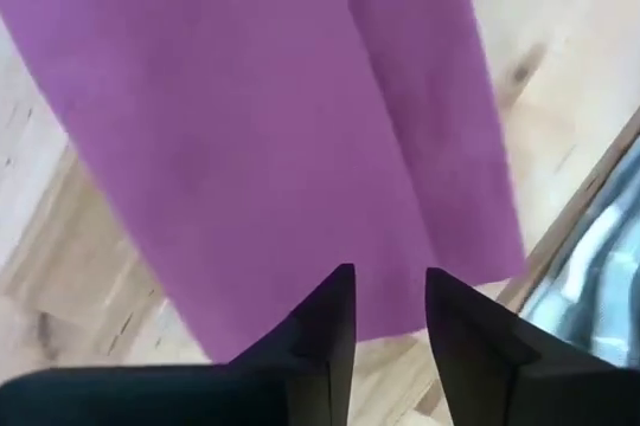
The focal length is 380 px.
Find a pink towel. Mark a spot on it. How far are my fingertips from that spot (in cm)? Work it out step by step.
Where the fingertips would meet: at (392, 279), depth ≈ 10.9 cm
Pink towel: at (280, 122), depth ≈ 13.2 cm
Forward = object depth − fingertip depth = 13.2 − 10.9 = 2.3 cm
Right of the fingertips ≈ -3.6 cm
Down from the fingertips ≈ -5.0 cm
Distance = √(forward² + right² + down²) = √(2.3² + (-3.6)² + (-5.0)²) = 6.6 cm
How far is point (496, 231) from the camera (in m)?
0.15
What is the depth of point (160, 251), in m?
0.14
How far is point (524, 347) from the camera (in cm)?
6.3
